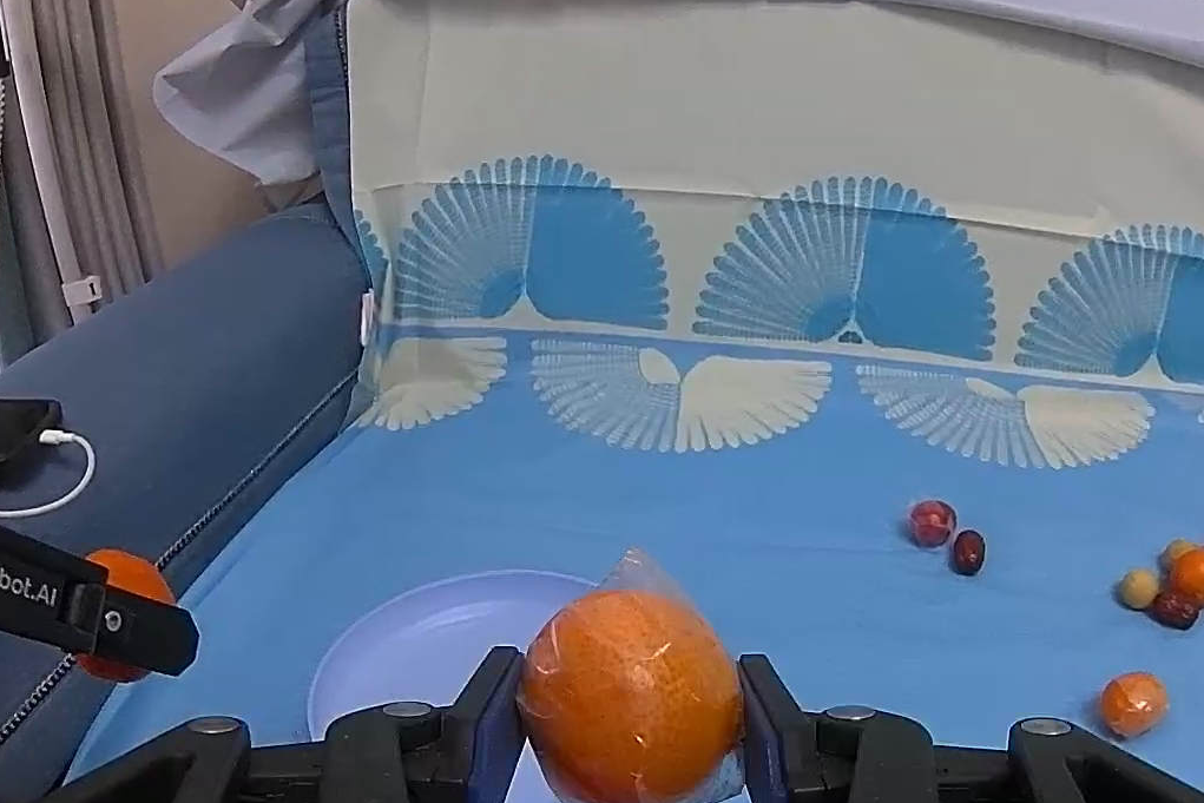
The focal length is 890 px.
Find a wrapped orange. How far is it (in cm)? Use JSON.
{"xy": [632, 699], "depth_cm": 11.7}
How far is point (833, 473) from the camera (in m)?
0.665
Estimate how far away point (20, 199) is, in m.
0.814
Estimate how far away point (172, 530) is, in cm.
54.6
